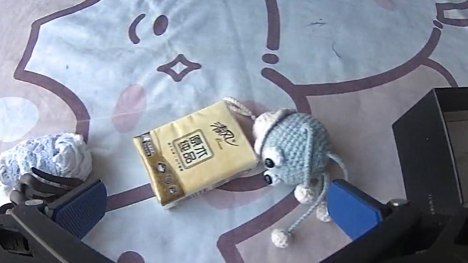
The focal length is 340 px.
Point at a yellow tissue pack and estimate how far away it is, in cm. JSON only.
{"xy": [201, 150], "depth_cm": 23.1}
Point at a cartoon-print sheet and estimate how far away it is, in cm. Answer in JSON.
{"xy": [104, 31], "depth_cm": 31.1}
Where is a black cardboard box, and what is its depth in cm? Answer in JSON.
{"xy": [449, 160], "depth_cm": 18.7}
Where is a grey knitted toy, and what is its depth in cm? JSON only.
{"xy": [293, 146], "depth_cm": 21.3}
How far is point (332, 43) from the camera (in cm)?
30.7
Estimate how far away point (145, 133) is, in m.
0.238
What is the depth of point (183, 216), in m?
0.236
